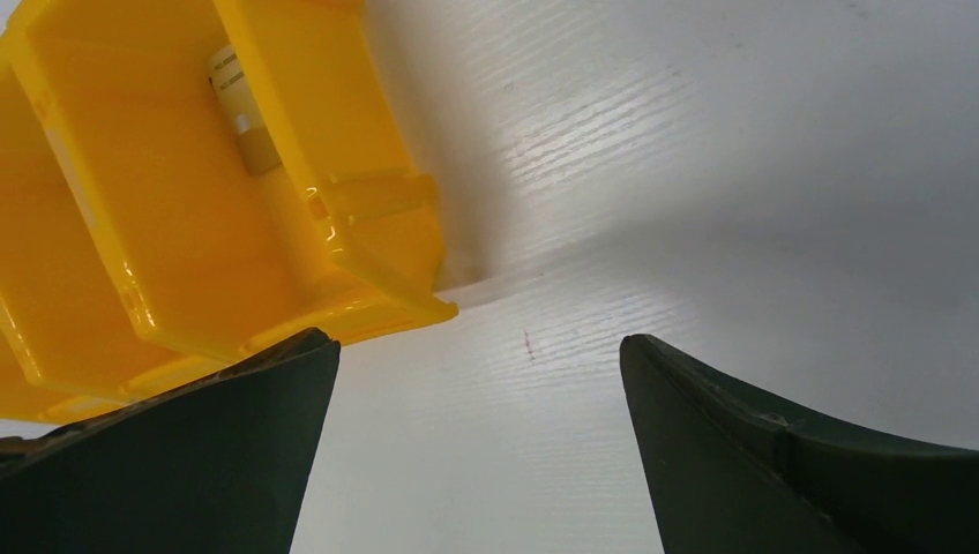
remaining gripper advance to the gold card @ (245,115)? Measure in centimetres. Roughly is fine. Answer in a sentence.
Along where the gripper points, the separation between its tips and the gold card @ (245,115) is 14 cm.
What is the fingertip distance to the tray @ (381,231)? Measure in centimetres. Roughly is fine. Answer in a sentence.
The distance from the fingertips to the tray @ (381,231) is 6 cm.
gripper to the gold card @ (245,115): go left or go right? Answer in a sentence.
For alignment with the gold card @ (245,115), the direction of travel is left.
